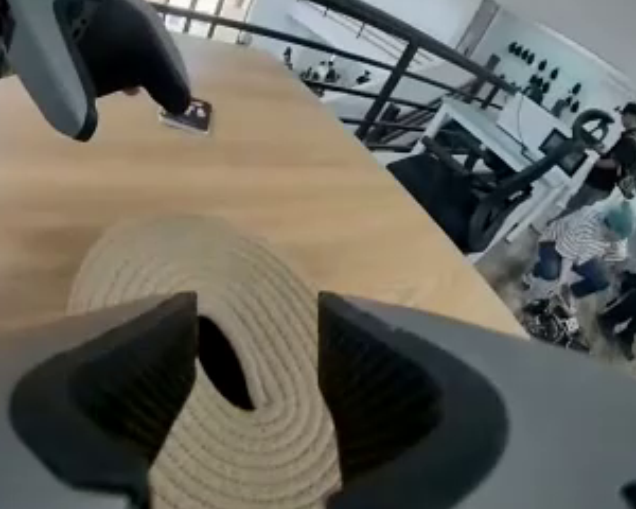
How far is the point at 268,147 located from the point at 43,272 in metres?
0.382

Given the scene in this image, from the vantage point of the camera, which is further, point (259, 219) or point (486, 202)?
point (486, 202)

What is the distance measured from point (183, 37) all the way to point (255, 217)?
2.134ft

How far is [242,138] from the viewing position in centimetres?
49.1

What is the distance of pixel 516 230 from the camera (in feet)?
8.506

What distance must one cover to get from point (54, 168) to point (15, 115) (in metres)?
0.127

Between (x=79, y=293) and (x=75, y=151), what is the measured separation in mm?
197

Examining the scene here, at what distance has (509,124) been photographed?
5.810ft

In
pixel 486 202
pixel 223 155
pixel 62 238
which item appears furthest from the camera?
pixel 486 202

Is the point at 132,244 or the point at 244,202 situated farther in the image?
the point at 244,202

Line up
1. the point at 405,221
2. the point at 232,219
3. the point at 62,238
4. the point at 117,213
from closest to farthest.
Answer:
1. the point at 62,238
2. the point at 117,213
3. the point at 232,219
4. the point at 405,221

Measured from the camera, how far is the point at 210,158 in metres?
0.426

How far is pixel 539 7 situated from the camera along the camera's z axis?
384.7 centimetres

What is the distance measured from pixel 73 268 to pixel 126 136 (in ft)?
0.709

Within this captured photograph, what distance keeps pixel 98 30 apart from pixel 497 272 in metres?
2.550

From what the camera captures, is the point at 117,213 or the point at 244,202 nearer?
the point at 117,213

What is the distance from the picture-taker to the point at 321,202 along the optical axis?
0.487 meters

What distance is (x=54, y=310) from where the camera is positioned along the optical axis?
224 millimetres

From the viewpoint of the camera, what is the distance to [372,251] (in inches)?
18.61

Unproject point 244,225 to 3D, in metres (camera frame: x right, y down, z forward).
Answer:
(-0.088, -0.032, 0.386)

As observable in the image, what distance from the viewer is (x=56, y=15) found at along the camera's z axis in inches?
3.73

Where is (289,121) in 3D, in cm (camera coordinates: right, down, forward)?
(-5.3, -26.4, 60.7)

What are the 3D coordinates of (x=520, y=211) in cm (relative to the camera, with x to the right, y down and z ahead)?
(104.9, -16.2, 158.8)
